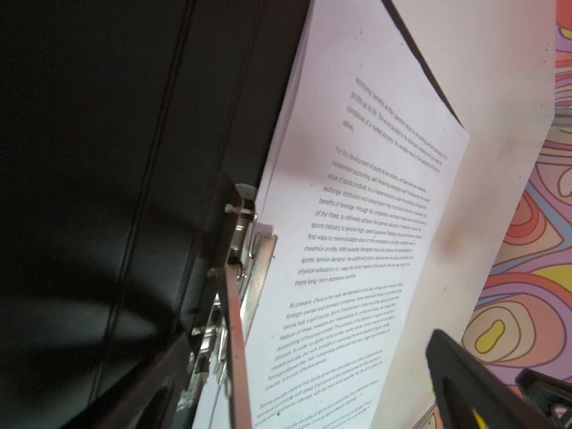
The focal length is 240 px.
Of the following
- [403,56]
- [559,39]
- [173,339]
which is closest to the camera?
[173,339]

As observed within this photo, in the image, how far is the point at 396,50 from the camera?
0.430 feet

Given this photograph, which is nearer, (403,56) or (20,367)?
(20,367)

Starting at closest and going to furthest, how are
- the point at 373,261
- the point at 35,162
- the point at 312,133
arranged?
the point at 35,162, the point at 312,133, the point at 373,261

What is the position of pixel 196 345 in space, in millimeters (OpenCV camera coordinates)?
(-38, 53, 107)

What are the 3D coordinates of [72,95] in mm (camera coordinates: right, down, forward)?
(-55, -29, 66)

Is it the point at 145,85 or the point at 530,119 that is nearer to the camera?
the point at 145,85

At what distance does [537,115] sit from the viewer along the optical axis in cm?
39.2

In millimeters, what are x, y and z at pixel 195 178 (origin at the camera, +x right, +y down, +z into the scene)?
(-33, -12, 90)

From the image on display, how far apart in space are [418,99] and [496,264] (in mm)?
659

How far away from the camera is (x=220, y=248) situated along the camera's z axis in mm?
102

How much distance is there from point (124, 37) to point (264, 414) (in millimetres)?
187

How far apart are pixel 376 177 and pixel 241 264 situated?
0.10 m

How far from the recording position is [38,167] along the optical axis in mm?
67

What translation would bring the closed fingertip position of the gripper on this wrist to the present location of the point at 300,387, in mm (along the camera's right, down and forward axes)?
(5, 64, 75)

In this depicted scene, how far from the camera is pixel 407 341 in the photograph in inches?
11.69

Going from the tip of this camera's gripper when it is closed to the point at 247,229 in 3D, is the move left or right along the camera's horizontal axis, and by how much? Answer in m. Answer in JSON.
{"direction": "left", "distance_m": 0.022}

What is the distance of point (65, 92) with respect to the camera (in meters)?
0.07

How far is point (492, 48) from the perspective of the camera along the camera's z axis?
20.6 cm

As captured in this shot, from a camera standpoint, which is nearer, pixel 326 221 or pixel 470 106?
pixel 326 221

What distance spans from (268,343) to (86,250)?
0.10 meters

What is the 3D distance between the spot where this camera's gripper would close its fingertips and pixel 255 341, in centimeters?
4.4

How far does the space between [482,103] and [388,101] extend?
17.0cm

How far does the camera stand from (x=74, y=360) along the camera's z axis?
0.280 ft

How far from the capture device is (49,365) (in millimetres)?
82

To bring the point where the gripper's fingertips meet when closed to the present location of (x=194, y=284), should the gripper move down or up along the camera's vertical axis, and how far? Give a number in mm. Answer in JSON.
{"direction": "up", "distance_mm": 23}

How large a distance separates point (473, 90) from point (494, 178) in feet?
0.65
